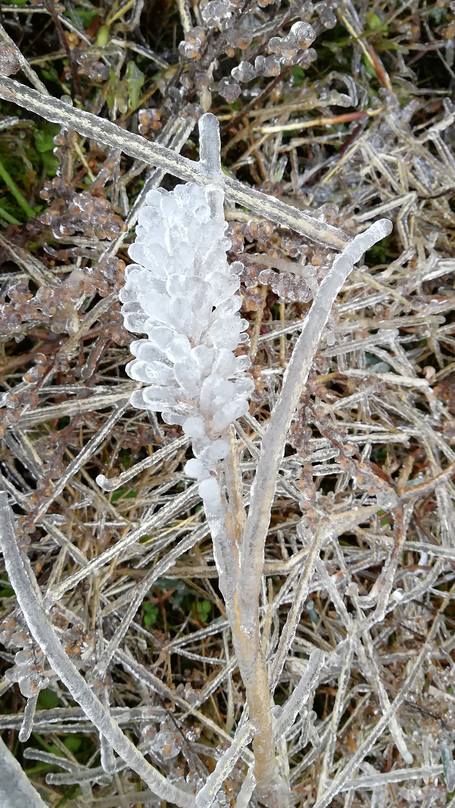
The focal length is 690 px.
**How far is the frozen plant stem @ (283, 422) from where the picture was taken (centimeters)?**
About 19.0 cm.

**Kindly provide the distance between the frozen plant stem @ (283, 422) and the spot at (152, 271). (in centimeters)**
About 5.5 cm.

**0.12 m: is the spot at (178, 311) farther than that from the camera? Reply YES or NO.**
YES.

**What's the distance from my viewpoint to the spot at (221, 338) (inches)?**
About 7.3 in.

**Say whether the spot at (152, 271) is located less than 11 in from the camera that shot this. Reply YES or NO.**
YES.

